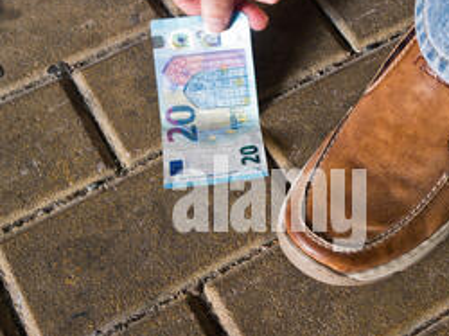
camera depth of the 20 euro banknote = 76.0 cm.
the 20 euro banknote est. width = 6.8 cm.
